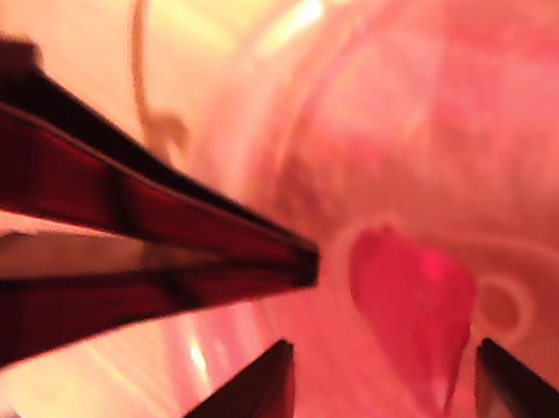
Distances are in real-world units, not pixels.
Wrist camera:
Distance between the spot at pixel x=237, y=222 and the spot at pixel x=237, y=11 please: 95 millimetres.
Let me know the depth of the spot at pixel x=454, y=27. 198 millimetres.
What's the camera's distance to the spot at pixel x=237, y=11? 237 millimetres.
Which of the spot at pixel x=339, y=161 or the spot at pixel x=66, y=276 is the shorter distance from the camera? The spot at pixel x=66, y=276.
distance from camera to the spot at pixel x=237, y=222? 166 millimetres.
